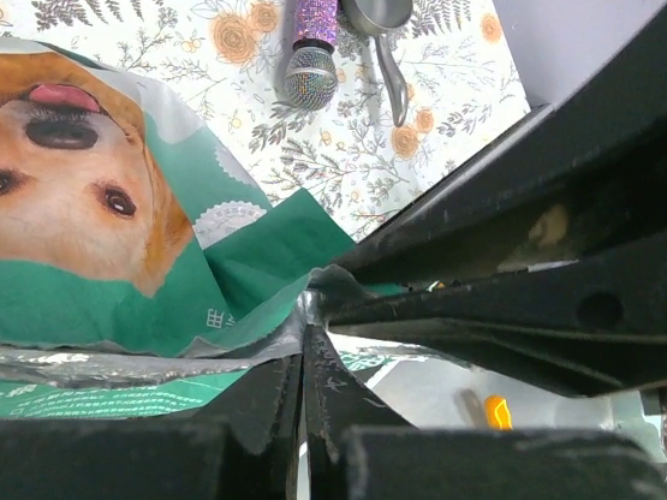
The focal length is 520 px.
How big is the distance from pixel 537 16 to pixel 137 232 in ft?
2.288

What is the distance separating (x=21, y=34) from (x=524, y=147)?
411 millimetres

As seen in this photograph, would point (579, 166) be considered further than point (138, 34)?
No

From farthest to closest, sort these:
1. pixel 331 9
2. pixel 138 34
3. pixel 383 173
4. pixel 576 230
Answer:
pixel 383 173
pixel 331 9
pixel 138 34
pixel 576 230

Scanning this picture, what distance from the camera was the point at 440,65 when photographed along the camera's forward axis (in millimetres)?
632

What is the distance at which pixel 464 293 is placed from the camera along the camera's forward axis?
0.119m

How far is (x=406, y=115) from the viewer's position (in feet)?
1.974

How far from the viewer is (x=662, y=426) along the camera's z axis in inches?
32.72

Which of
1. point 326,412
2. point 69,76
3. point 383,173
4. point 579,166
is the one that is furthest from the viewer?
point 383,173

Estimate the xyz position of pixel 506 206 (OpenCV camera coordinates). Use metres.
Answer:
(0.038, -0.010, 0.116)

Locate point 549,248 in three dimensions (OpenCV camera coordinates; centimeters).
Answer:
(5.5, 0.0, 13.3)

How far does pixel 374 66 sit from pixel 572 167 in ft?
1.659

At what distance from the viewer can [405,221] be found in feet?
0.451

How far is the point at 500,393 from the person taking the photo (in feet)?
2.274

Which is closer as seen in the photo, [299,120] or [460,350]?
[460,350]

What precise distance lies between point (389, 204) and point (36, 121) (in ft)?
1.474

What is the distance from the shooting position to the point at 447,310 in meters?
0.120

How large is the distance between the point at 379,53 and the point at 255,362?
0.491 metres

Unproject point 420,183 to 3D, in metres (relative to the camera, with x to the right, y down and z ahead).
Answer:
(0.100, -0.077, 0.613)

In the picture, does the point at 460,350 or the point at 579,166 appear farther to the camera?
the point at 460,350

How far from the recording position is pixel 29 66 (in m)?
0.188

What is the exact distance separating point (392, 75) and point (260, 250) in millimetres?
389

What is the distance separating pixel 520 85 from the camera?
71.5 cm
